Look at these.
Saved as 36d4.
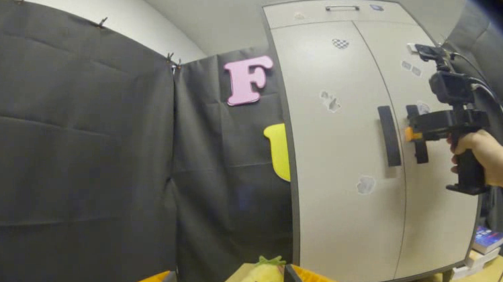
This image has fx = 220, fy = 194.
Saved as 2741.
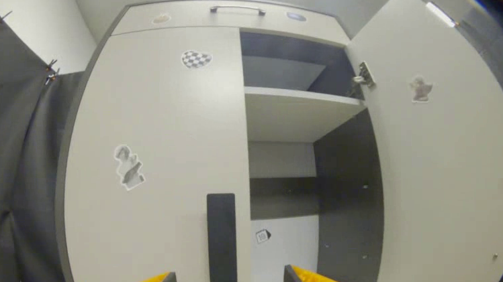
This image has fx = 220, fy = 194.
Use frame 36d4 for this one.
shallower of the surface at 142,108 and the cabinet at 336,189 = the cabinet at 336,189
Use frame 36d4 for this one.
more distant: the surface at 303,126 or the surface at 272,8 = the surface at 272,8
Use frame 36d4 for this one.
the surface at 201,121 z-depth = 1.108 m
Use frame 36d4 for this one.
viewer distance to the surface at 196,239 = 1.009 m
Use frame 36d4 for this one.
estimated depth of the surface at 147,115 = 0.970 m
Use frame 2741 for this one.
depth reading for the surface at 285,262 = 0.447 m
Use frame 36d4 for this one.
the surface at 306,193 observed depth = 0.460 m
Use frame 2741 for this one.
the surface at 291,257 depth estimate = 0.455 m
